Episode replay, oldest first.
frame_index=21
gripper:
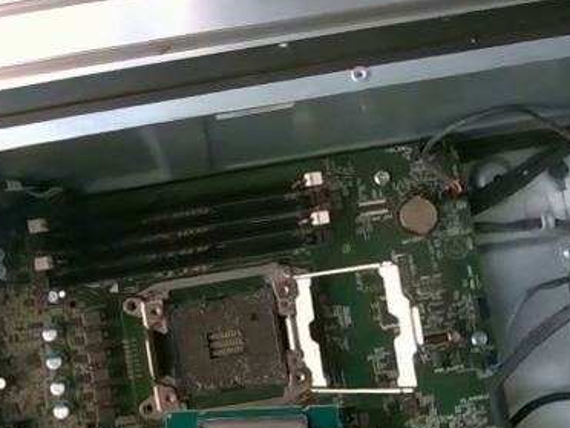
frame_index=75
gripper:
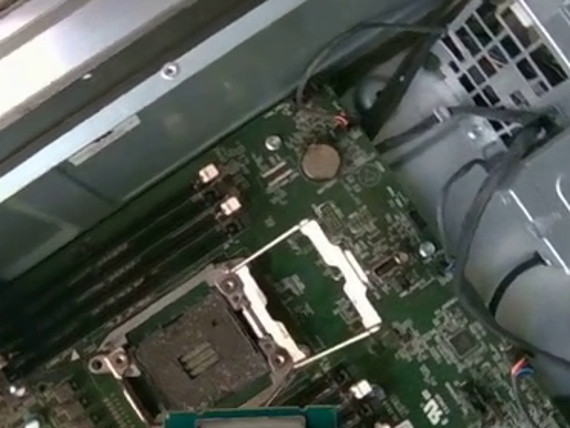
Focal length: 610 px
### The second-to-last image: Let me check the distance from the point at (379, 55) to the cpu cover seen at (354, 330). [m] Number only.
0.178

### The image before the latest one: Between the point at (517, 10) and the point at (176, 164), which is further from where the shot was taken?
point at (176, 164)

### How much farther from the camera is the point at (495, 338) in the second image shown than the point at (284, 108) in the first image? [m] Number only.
0.099

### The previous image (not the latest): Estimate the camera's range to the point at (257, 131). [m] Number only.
0.264

